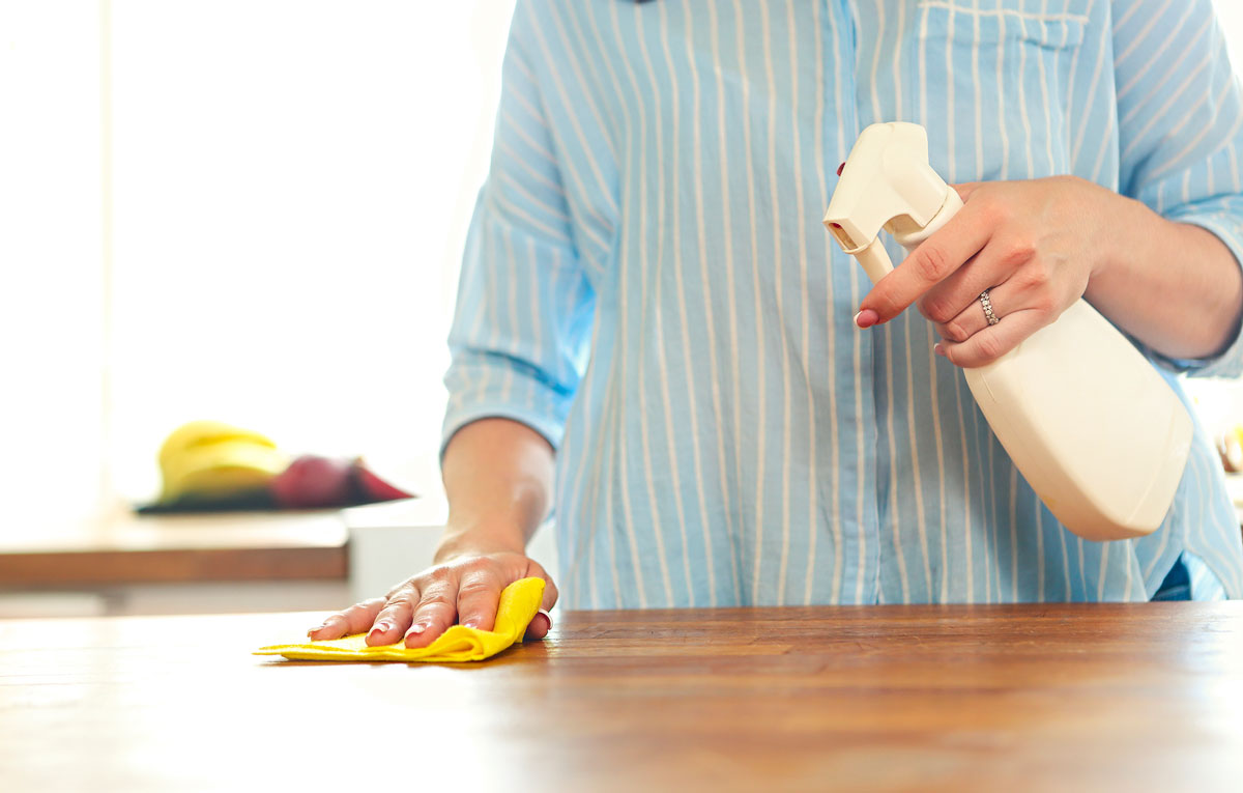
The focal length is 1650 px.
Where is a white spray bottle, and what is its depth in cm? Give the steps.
Pixel: (1040, 380)
Edge pixels: (854, 145), (1163, 518)
Size in the image = √((1163 - 854)² + (518 - 145)²) = 484 px
Physical size ≈ 27.7 cm
Distance from the camera = focal length × physical size / size in the image = 1650 × 27.7 / 484 = 94.4 cm
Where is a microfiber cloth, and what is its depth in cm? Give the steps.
Pixel: (443, 645)
Edge pixels: (255, 653), (533, 618)
Size in the image = √((533 - 255)² + (653 - 618)²) = 280 px
Physical size ≈ 14.4 cm
Distance from the camera = focal length × physical size / size in the image = 1650 × 14.4 / 280 = 84.9 cm
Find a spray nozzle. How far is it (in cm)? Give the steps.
Pixel: (885, 194)
Edge pixels: (859, 261), (914, 124)
Size in the image = √((914 - 859)² + (261 - 124)²) = 148 px
Physical size ≈ 8.2 cm
Distance from the camera = focal length × physical size / size in the image = 1650 × 8.2 / 148 = 91.4 cm
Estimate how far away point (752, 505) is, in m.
1.101
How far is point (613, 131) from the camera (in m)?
1.153
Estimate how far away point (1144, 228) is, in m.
0.990
